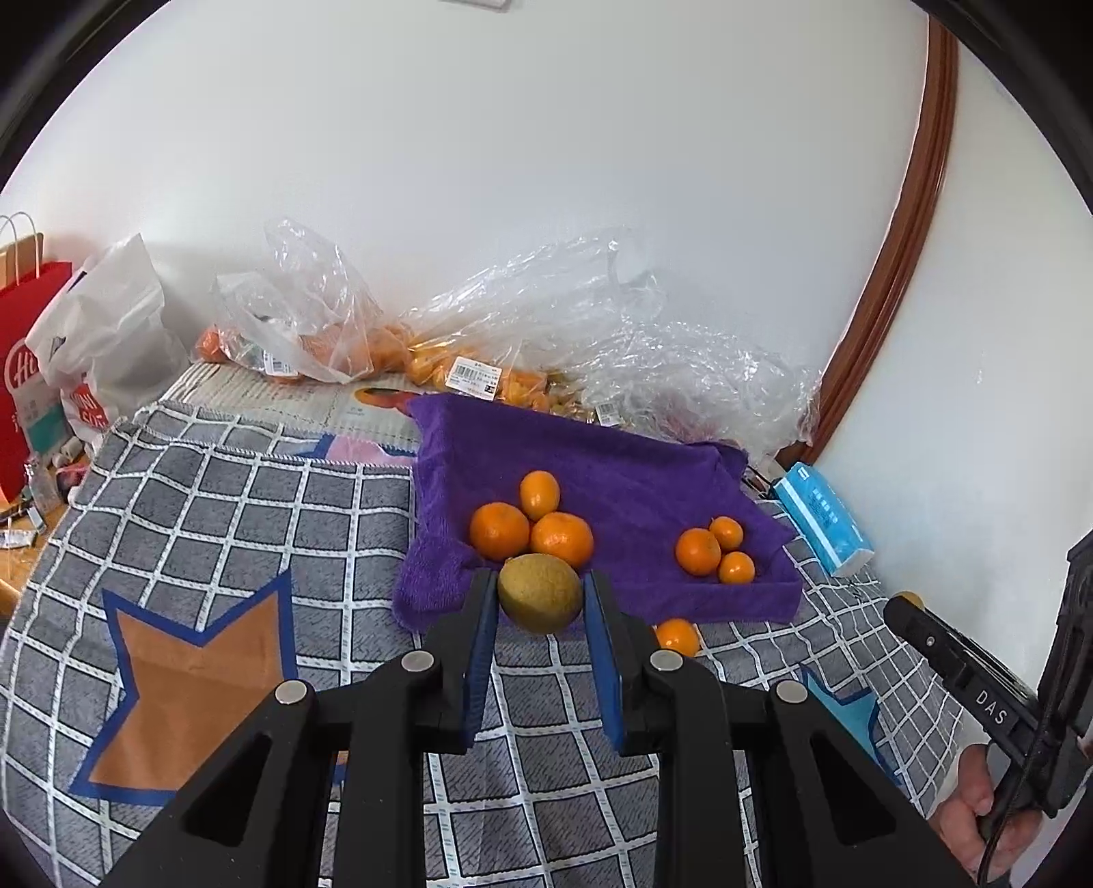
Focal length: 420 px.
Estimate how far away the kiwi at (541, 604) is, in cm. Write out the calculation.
Actual size ≈ 2.3 cm
Endpoints: (536, 553), (544, 633)
Size in the image = √((544 - 536)² + (633 - 553)²) = 80 px
Depth = focal length · actual size / size in the image = 420 · 2.3 / 80 = 12.1 cm
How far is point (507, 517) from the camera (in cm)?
27.7
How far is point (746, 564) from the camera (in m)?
0.33
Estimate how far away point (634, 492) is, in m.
0.41
